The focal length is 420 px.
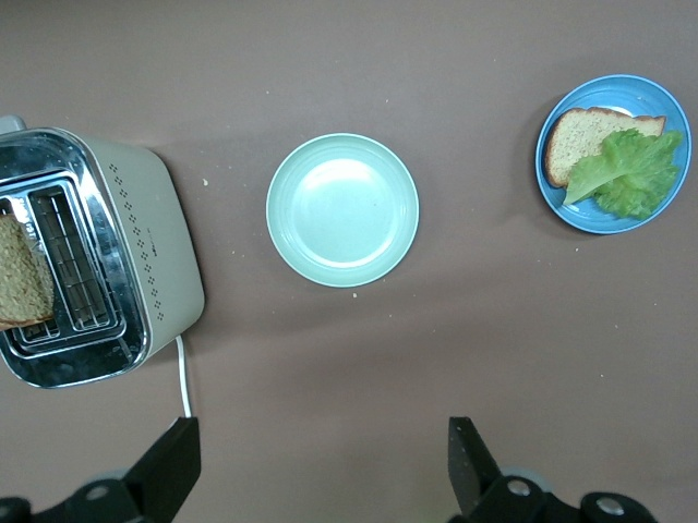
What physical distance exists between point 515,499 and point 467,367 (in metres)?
0.53

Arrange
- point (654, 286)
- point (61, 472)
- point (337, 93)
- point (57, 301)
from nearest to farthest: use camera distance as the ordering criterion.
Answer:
1. point (57, 301)
2. point (337, 93)
3. point (654, 286)
4. point (61, 472)

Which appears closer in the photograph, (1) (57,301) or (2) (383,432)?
(1) (57,301)

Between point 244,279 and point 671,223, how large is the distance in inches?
23.37

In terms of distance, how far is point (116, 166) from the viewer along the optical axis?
1.403ft

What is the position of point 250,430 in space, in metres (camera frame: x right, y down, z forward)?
(-0.152, 0.245, 0.625)

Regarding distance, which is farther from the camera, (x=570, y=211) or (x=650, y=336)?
(x=650, y=336)

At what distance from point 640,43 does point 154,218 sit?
642 millimetres

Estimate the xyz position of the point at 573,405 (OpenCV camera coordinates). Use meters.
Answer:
(0.325, 0.206, 0.617)

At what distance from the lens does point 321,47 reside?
539 mm

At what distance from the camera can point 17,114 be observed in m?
0.55

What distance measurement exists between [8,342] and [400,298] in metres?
0.45

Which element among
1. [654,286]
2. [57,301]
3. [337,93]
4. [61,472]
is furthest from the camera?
[61,472]

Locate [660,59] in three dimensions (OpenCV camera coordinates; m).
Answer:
(0.398, -0.268, 0.543)

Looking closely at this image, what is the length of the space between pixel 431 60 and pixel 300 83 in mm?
172

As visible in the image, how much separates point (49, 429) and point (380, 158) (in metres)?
0.63

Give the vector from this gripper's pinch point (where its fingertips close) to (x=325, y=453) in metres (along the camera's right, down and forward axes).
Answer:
(-0.030, 0.219, 0.467)

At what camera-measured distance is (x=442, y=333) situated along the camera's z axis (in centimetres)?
60.0

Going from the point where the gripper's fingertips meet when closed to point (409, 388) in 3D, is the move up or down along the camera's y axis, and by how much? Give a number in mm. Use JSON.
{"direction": "down", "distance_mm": 116}

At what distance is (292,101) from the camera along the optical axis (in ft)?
1.80

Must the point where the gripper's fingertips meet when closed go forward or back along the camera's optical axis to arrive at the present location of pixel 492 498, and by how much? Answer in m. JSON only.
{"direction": "back", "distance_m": 0.064}

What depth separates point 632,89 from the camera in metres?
0.54

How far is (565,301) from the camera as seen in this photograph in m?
0.59

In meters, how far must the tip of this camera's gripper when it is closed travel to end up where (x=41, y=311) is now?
0.38

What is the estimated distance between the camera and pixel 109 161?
41.8 centimetres

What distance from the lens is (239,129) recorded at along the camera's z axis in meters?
0.56
